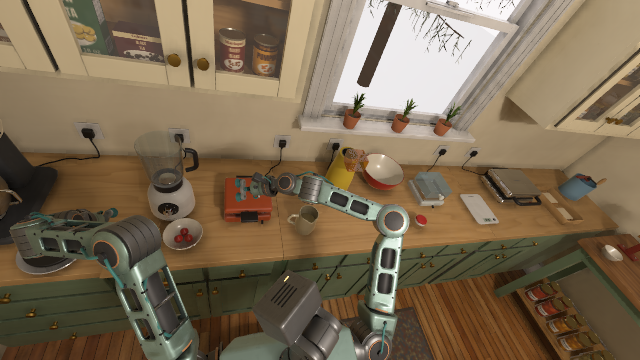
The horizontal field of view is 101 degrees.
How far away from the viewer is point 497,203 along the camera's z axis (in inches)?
68.47

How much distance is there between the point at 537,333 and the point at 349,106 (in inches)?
97.16

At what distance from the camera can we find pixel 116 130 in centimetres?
114.3

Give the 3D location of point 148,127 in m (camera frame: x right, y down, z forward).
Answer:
(-0.756, -0.231, 1.164)

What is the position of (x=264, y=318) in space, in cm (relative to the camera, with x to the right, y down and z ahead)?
(-8.5, 21.1, 40.3)

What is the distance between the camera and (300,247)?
1.165 meters

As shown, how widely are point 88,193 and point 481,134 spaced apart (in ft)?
6.900

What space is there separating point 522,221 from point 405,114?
3.627 feet

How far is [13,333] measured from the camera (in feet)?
3.841

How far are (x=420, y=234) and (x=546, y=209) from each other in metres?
1.139

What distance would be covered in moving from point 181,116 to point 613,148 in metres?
2.963

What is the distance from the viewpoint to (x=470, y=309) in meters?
2.167

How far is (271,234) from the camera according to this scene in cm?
117.1

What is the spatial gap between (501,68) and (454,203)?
0.770m

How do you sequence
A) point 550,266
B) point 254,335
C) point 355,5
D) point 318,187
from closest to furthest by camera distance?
point 254,335 < point 318,187 < point 355,5 < point 550,266

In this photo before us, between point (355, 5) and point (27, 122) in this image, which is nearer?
point (355, 5)

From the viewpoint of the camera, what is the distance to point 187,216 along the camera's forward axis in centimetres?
112.6

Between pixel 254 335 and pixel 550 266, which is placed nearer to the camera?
pixel 254 335

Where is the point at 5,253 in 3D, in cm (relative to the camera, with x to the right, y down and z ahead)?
(-104.3, 24.4, 87.6)

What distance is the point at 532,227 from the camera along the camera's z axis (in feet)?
5.473

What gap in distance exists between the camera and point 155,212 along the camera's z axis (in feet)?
3.464

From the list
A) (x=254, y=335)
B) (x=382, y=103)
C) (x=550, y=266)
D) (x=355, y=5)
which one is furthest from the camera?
(x=382, y=103)
